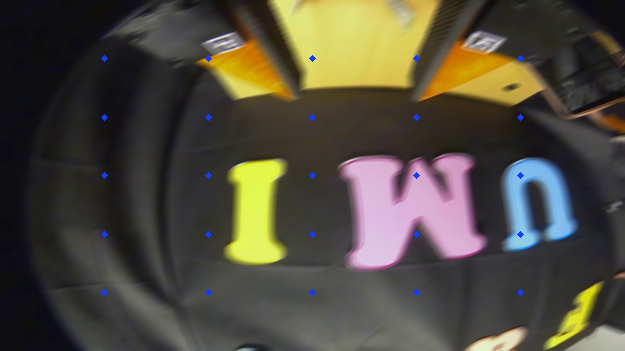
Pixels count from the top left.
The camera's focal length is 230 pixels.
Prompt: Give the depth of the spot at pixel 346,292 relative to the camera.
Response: Maybe 47.5 centimetres.

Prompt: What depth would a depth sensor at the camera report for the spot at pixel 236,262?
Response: Maybe 54.5 centimetres.

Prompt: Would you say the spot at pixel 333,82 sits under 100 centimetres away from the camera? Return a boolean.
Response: True

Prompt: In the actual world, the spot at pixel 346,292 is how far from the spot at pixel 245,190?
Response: Looks like 39.1 centimetres.

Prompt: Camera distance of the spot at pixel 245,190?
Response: It's 58.1 centimetres away.

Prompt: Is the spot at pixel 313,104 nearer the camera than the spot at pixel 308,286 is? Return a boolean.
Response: False

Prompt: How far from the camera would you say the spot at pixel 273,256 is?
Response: Approximately 52.4 centimetres.

